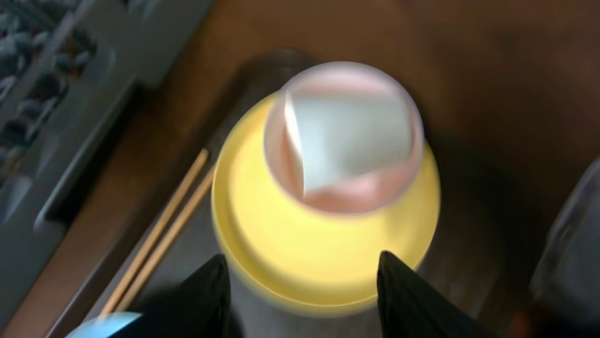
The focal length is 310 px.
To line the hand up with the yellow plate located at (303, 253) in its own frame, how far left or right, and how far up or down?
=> Right by 0.4 centimeters, down by 10.2 centimeters.
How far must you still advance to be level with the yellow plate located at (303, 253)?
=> 13.4 centimeters.
